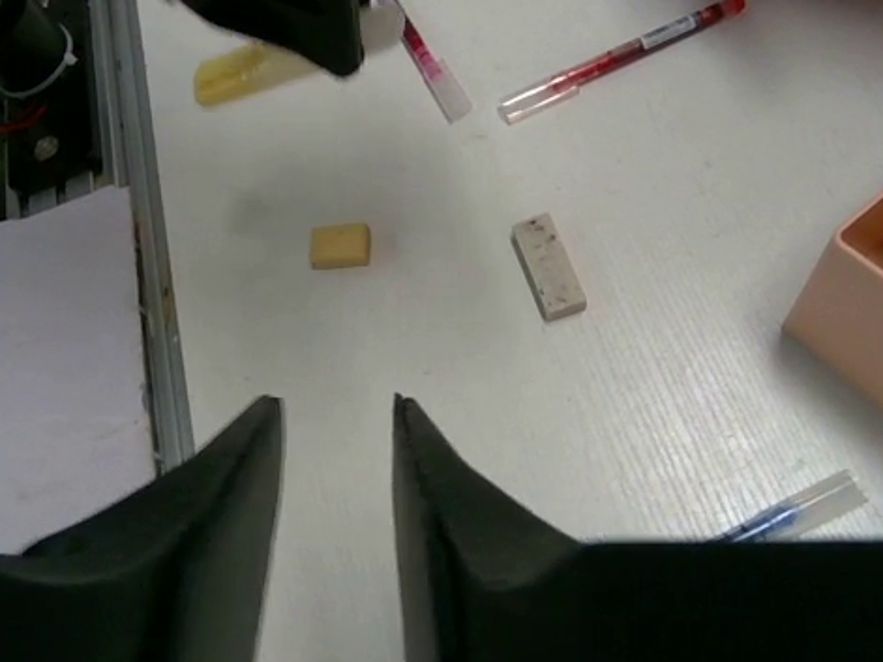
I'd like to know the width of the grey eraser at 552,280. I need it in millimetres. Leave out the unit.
23
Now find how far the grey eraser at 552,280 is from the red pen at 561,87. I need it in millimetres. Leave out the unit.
124
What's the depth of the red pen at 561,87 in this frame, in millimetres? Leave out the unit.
416
